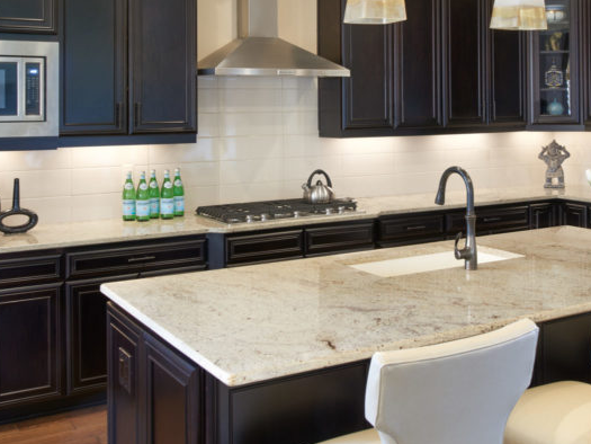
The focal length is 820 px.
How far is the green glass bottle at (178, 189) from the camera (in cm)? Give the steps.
Edges: (178, 168), (180, 217)
Physical size ≈ 29.4 cm
Size in the image = √((180 − 178)² + (217 − 168)²) = 49 px
Distance from the camera = focal length × physical size / size in the image = 820 × 29.4 / 49 = 492.0 cm
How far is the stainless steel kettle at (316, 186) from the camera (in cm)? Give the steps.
Edges: (318, 168), (318, 203)
Physical size ≈ 22.9 cm
Size in the image = 203 − 168 = 35 px
Distance from the camera = focal length × physical size / size in the image = 820 × 22.9 / 35 = 536.5 cm
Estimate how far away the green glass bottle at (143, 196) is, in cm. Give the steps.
Edges: (142, 171), (142, 221)
Physical size ≈ 29.5 cm
Size in the image = 221 − 171 = 50 px
Distance from the camera = focal length × physical size / size in the image = 820 × 29.5 / 50 = 483.8 cm
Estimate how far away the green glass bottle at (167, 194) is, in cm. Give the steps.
Edges: (167, 170), (166, 219)
Physical size ≈ 29.4 cm
Size in the image = √((167 − 166)² + (219 − 170)²) = 49 px
Distance from the camera = focal length × physical size / size in the image = 820 × 29.4 / 49 = 492.0 cm
